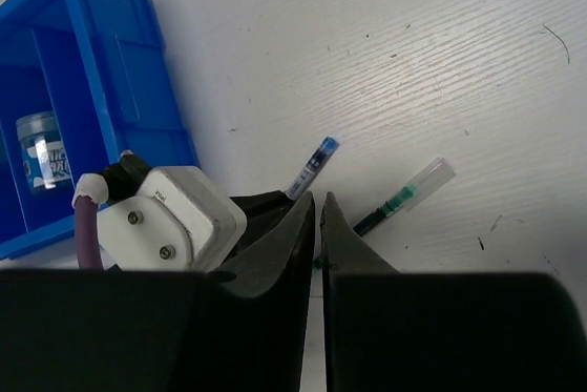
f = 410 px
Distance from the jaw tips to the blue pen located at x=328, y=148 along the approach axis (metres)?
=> 0.121 metres
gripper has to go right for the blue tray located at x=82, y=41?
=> No
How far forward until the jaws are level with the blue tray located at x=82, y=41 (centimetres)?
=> 17.5 centimetres
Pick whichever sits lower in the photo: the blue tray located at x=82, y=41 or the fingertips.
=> The fingertips
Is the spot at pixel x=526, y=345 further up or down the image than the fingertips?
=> Down
